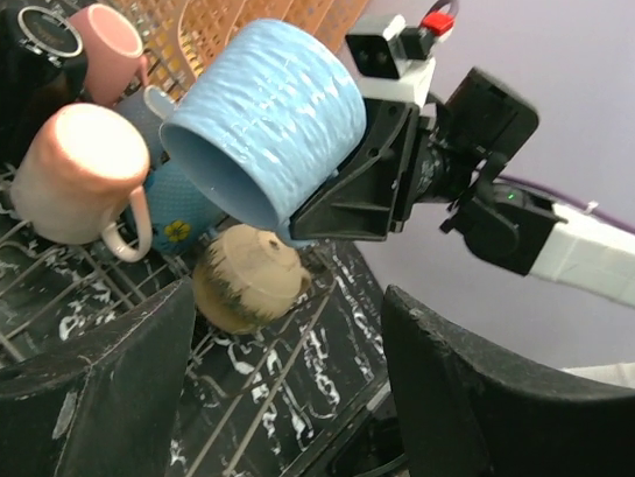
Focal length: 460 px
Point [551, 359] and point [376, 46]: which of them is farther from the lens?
Point [551, 359]

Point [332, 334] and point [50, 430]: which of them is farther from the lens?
Point [332, 334]

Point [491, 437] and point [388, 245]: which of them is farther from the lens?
Point [388, 245]

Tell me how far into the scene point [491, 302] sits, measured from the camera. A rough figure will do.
76 centimetres

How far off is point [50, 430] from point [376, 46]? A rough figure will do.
33 centimetres

